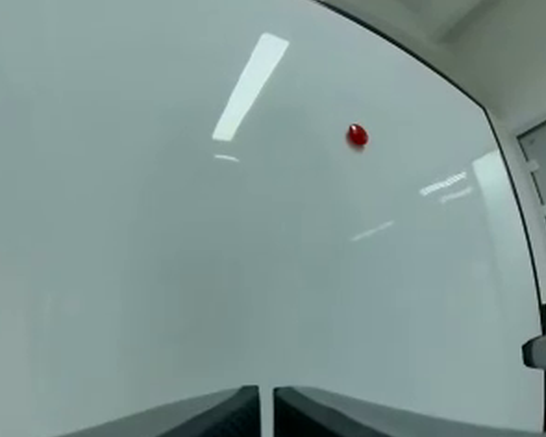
(1) What distance is there between the surface at x=324, y=62 and the surface at x=43, y=436?
Solution: Just about 52.0 centimeters.
(2) Please compare the surface at x=482, y=415 and the surface at x=341, y=362 and say which is nearer to the camera.
Solution: Looks like the surface at x=341, y=362.
(3) Depth estimate for the surface at x=324, y=62, please.
Solution: Estimated at 39.2 centimeters.
(4) How far is the surface at x=487, y=241 from me, looking through this camera?
Solution: About 43.9 centimeters from the camera.
(5) Compared with the surface at x=472, y=24, is the surface at x=43, y=436 farther from the camera? Answer yes or no.
Solution: no
(6) How far from the camera would you say the surface at x=150, y=239 is?
Solution: It's about 20.7 centimeters away.
